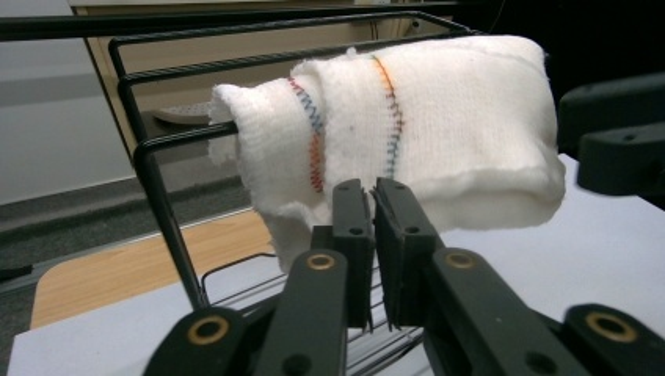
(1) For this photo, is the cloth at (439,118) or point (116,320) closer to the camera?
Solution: The cloth at (439,118)
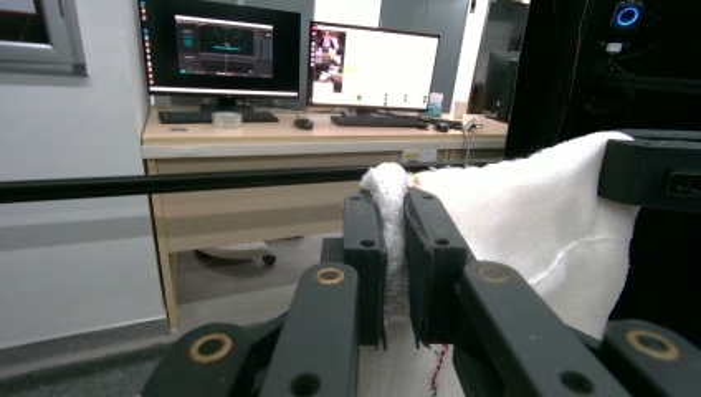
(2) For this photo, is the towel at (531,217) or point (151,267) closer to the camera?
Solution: The towel at (531,217)
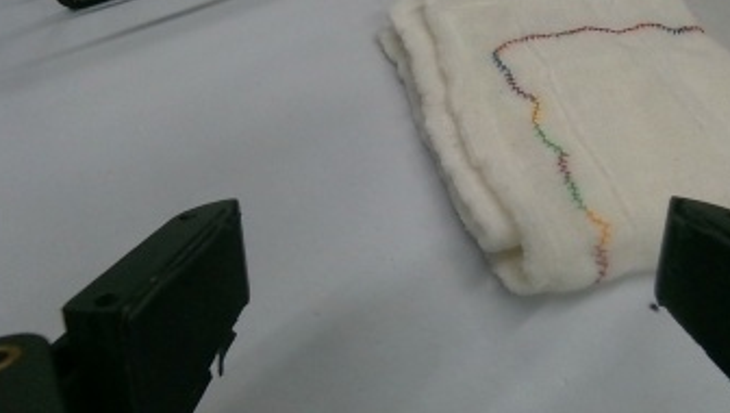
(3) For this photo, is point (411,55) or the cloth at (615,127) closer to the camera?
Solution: The cloth at (615,127)
